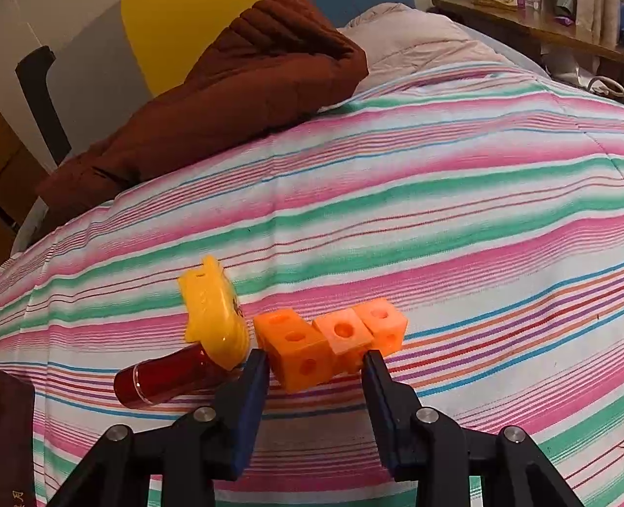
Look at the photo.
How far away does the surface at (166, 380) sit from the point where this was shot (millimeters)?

roughly 138 mm

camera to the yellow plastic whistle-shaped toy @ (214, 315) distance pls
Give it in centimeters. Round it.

roughly 15 cm

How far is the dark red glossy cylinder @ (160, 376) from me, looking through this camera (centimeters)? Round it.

roughly 14 cm

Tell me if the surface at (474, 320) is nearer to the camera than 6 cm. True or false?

false

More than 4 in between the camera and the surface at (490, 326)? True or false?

true

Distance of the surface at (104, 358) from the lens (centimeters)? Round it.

roughly 18 cm

